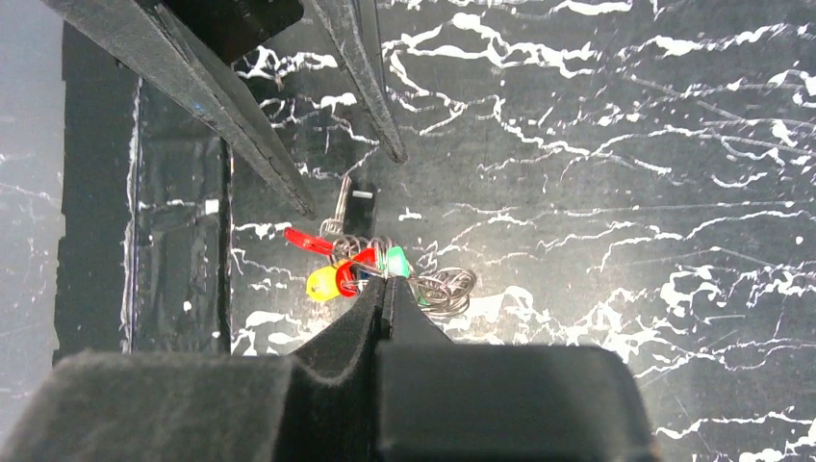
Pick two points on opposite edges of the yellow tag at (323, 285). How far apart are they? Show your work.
Real size ≈ 2.5 cm
Edge pixels: (321, 301), (326, 266)
Apparent size = √((326 − 321)² + (301 − 266)²) = 35 px
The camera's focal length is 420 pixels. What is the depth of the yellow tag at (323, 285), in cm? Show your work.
Distance = focal length × real size ÷ apparent size = 420 × 2.5 ÷ 35 = 30.0 cm
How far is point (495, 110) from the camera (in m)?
0.31
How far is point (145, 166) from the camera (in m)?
0.31
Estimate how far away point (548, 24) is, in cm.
32.3
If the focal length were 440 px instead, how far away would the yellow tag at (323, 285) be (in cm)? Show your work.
Distance = focal length × real size ÷ apparent size = 440 × 2.5 ÷ 35 = 31.4 cm
